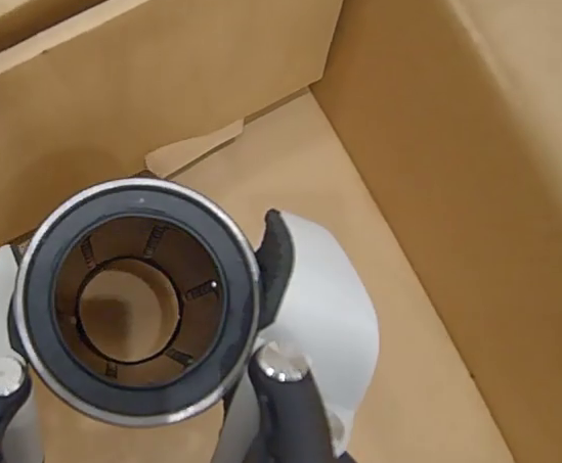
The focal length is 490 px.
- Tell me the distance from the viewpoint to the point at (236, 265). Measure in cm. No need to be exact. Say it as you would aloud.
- ten centimetres
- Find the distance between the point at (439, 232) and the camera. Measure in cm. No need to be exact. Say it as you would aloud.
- seventeen centimetres
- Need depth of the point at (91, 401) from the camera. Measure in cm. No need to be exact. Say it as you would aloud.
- nine centimetres
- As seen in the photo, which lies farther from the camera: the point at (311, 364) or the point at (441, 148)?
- the point at (441, 148)
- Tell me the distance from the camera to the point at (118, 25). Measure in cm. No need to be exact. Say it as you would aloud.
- eleven centimetres
